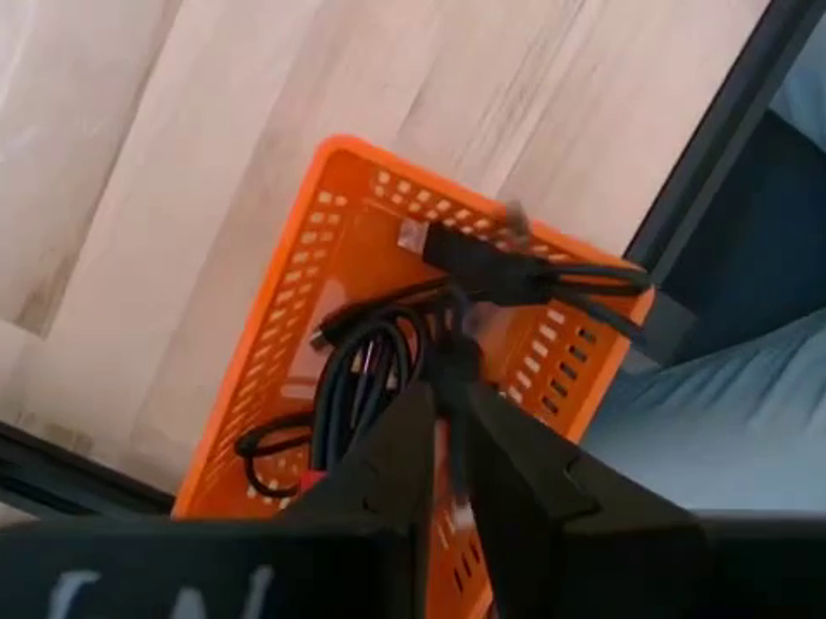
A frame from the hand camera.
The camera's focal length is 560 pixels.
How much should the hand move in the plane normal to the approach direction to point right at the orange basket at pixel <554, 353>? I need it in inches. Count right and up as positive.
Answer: 1.8, -1.1
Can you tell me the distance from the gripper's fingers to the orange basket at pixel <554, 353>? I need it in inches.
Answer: 4.3
